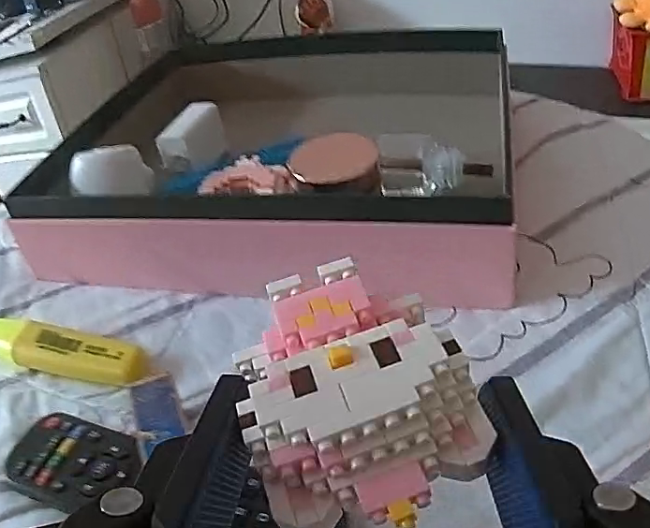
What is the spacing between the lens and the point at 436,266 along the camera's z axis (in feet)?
0.813

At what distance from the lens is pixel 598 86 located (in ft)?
3.636

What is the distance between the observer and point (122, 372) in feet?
0.808

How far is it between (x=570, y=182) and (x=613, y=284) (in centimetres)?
9.0

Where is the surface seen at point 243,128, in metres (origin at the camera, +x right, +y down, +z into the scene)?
(-0.063, -0.103, 0.431)

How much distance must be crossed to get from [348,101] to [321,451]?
15.31 inches

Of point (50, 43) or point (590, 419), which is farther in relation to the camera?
point (50, 43)

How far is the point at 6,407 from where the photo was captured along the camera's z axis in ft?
0.811

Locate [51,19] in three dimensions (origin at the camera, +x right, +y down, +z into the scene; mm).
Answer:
(-547, -474, 973)

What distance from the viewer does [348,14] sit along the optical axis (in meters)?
1.288

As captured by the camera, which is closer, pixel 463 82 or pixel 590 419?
pixel 590 419

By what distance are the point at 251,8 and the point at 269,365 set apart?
4.561 feet

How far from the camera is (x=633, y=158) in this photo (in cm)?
32.6

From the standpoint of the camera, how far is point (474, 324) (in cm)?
24.9

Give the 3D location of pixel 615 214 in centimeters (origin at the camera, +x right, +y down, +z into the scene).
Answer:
(15.9, -2.6, 28.8)

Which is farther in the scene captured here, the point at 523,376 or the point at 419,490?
the point at 523,376

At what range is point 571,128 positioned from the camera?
1.186 ft

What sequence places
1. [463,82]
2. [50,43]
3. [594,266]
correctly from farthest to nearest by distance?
[50,43] → [463,82] → [594,266]

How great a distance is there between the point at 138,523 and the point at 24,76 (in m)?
1.127

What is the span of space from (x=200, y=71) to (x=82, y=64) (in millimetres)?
770

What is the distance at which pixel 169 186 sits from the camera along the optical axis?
0.342 metres

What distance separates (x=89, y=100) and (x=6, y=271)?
2.931ft

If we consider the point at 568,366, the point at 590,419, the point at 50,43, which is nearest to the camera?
the point at 590,419
